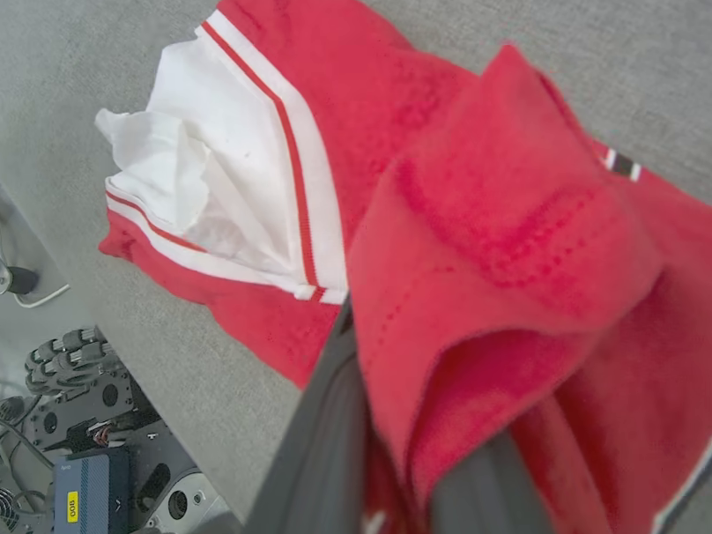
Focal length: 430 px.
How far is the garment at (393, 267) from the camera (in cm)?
17.2
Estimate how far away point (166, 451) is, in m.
0.486
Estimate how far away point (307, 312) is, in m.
0.174
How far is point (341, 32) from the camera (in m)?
0.186
